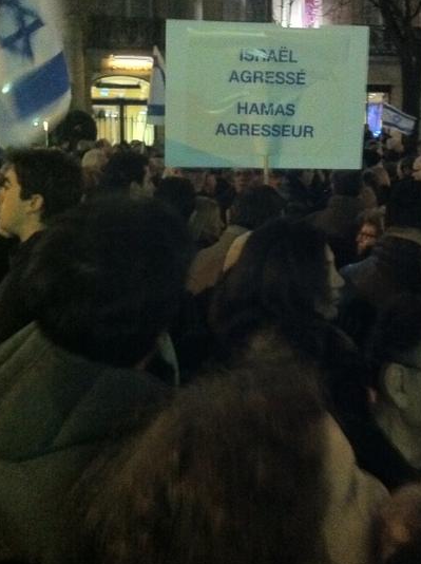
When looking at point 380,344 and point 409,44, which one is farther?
point 409,44

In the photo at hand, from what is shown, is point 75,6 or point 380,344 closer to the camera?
point 380,344

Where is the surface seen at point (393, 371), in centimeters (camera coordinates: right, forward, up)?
(42, 211, -21)

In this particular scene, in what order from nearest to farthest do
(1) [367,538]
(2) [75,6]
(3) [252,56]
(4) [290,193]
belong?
(1) [367,538] → (3) [252,56] → (4) [290,193] → (2) [75,6]

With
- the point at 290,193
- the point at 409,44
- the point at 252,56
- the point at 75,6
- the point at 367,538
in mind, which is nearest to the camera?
the point at 367,538

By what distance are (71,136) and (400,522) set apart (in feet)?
39.8

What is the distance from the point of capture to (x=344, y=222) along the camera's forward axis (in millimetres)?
5102

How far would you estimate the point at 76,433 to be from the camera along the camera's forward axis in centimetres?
168

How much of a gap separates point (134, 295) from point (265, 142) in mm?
2633

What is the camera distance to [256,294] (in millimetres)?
2641

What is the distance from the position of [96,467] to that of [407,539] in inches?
18.6

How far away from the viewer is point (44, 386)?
5.76 feet

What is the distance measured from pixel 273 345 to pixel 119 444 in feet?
3.82

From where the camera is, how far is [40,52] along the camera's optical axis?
4574mm

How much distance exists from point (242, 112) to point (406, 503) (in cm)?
318

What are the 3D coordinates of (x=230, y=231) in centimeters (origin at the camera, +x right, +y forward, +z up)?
(9, 420, 23)

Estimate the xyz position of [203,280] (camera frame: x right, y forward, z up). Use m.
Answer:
(-0.03, 4.01, 0.01)

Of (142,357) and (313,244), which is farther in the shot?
(313,244)

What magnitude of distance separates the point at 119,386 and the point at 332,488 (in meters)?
0.61

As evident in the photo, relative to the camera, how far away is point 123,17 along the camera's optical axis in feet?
83.3

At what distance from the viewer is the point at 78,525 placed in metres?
1.31

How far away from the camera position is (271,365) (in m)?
1.42

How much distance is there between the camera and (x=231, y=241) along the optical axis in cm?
413
